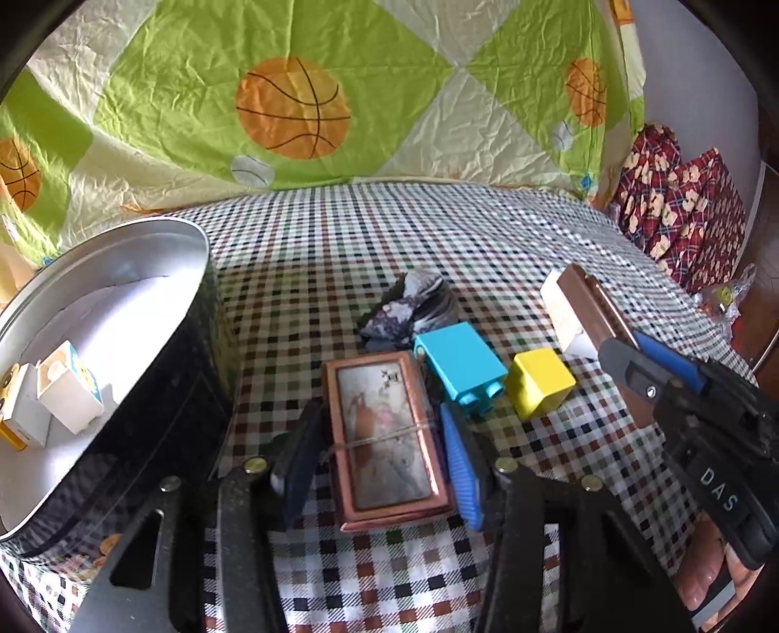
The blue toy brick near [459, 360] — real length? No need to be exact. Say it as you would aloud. Forty-six millimetres
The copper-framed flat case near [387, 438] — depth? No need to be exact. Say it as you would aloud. One hundred six millimetres
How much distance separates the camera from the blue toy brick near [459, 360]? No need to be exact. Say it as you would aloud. One hundred thirty-four millimetres
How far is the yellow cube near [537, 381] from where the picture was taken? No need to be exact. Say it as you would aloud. One hundred thirty-four millimetres
